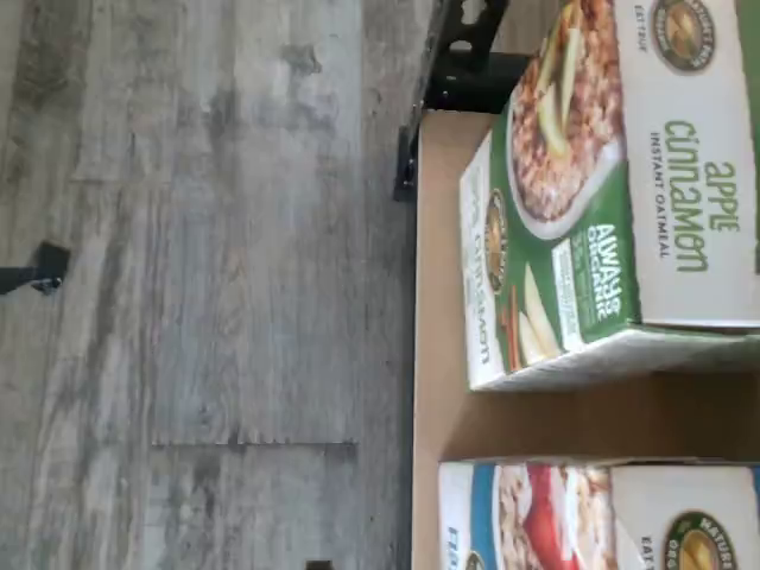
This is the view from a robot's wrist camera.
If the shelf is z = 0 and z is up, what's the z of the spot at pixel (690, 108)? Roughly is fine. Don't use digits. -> Eight inches.
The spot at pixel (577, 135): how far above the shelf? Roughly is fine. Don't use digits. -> Seven inches.
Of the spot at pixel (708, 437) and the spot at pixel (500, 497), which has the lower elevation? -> The spot at pixel (708, 437).
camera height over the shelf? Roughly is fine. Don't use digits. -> Sixteen inches.
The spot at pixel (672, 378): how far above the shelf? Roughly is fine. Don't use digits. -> Zero inches.
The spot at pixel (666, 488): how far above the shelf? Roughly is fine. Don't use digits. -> Eight inches.
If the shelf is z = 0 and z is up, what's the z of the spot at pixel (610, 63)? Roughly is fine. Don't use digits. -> Eight inches.
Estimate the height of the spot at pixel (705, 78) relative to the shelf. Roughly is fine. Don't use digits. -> Eight inches.
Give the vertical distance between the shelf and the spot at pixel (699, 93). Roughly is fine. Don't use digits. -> Eight inches.
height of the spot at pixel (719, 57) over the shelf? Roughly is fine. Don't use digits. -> Eight inches.
